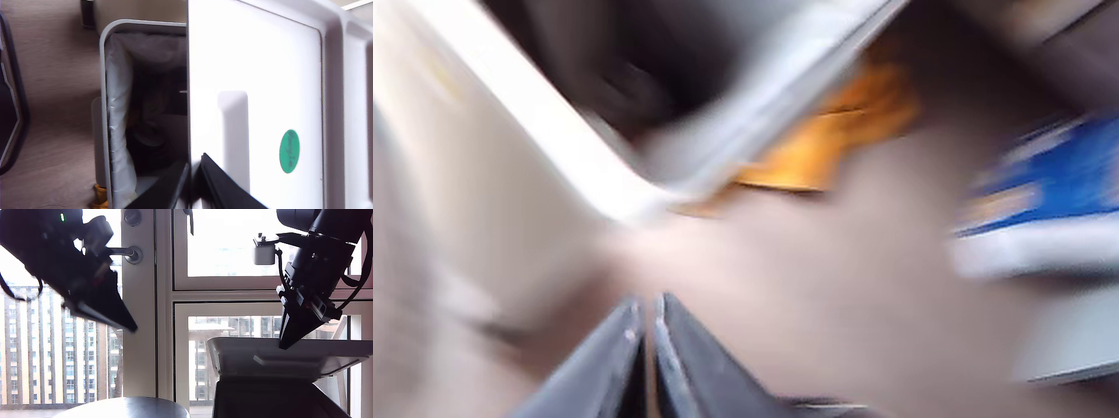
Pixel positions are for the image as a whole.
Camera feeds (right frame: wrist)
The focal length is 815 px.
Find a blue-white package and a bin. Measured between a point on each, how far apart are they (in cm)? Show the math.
Blue-white package: at (1077, 197), depth ~ 106.7 cm
Bin: at (825, 46), depth ~ 36.8 cm
Gap in the image plane ~ 50.7 cm
Depth gap = 106.7 - 36.8 = 69.9 cm
Distance = sqrt(gap in the image plane**2 + depth gap**2) = sqrt(50.7**2 + 69.9**2) = 86.4 cm
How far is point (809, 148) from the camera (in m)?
1.185
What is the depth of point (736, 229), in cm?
112.2
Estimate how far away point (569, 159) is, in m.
0.347
